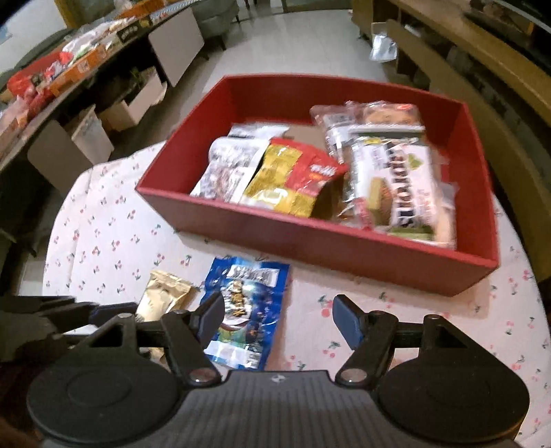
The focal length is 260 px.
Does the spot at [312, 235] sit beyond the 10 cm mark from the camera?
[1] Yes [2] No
1
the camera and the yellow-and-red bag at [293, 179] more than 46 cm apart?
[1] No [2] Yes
1
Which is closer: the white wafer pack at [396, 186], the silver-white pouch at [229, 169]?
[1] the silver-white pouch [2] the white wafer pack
2
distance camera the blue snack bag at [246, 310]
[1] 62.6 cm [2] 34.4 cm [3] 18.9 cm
3
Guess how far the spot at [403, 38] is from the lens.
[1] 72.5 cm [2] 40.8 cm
2
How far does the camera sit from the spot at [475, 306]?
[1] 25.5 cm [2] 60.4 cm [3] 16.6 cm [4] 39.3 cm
3
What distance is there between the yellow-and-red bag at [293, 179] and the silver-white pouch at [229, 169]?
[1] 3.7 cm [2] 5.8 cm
2
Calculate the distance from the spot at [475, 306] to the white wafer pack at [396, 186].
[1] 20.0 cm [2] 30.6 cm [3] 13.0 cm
3
